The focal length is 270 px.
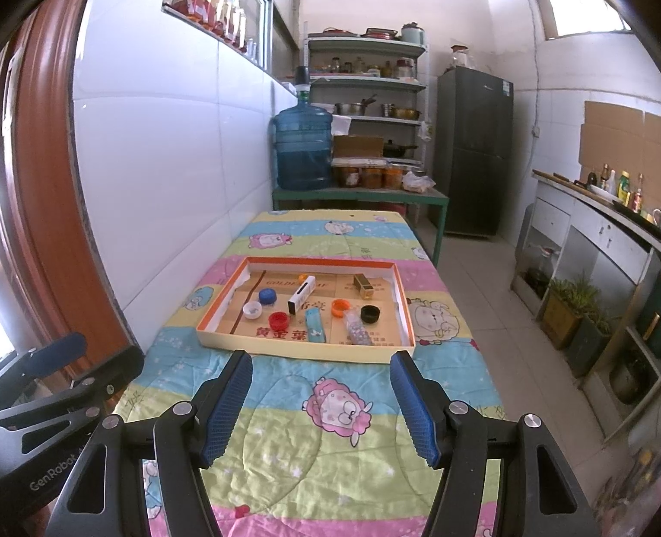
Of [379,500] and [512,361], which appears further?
[512,361]

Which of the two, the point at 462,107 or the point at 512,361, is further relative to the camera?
the point at 462,107

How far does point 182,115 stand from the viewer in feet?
1.296

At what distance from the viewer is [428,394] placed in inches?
3.20

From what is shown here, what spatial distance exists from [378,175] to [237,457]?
1198 millimetres

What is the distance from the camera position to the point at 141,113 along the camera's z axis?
0.928 ft

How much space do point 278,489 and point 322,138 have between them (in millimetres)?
1204

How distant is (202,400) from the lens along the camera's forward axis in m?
0.073

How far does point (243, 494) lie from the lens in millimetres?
174

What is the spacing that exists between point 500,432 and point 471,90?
2287 millimetres

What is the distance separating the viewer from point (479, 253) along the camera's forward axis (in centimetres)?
188.0

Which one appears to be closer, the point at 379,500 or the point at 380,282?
the point at 379,500

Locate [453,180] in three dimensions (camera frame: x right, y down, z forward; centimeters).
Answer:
(98.9, -71.4, 190.1)

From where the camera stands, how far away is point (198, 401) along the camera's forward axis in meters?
0.073

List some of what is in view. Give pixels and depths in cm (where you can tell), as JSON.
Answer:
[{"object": "clear packet", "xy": [356, 328]}, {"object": "gold box", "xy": [363, 286], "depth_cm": 45.4}, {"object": "white marker", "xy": [301, 295], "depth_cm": 41.9}, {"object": "red cap", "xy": [278, 321], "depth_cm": 39.0}, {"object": "counter", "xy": [609, 231]}, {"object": "teal lighter", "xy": [315, 325], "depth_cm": 37.4}]

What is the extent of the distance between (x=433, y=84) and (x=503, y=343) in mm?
2088

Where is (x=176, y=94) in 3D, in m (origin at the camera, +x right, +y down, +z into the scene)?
(-0.282, -0.333, 0.359)

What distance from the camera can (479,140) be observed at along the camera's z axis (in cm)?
171.3
